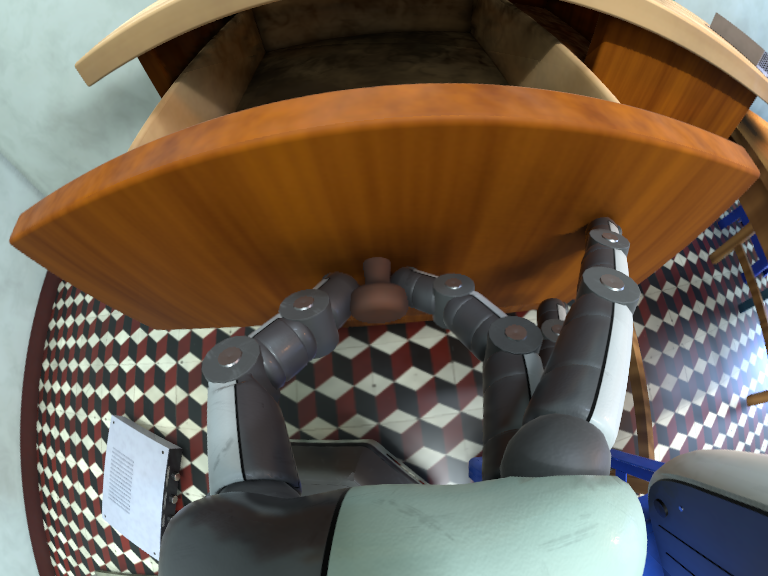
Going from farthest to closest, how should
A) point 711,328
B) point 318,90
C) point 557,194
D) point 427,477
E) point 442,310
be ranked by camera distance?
point 711,328 > point 427,477 > point 318,90 > point 442,310 > point 557,194

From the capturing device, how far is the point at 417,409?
0.71 meters

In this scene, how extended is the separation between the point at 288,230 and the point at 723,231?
73.18 inches

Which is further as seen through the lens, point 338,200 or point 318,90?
point 318,90

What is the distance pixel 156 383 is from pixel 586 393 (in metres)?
1.08

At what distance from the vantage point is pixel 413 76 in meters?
0.30

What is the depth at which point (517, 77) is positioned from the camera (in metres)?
0.26

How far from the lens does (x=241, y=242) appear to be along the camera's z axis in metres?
0.11

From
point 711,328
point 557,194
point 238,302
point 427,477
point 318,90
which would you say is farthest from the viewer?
point 711,328

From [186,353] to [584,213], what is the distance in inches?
39.31

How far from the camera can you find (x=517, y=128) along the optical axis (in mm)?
69

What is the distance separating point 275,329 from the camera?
0.10 metres

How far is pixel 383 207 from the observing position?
0.10 m

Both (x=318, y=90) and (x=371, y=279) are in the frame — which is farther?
(x=318, y=90)

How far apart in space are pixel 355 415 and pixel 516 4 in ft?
3.62

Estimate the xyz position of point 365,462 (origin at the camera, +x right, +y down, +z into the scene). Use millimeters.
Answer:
(-32, 301, 482)

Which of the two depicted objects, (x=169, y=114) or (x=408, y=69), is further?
(x=408, y=69)

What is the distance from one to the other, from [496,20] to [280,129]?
379 mm

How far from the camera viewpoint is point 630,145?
0.07m

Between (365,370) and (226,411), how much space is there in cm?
71.1

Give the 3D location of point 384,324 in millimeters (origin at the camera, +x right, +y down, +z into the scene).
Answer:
(1, 94, 805)

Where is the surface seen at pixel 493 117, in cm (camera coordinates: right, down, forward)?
(2.8, -4.3, 6.8)

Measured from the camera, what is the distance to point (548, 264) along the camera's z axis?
0.473ft
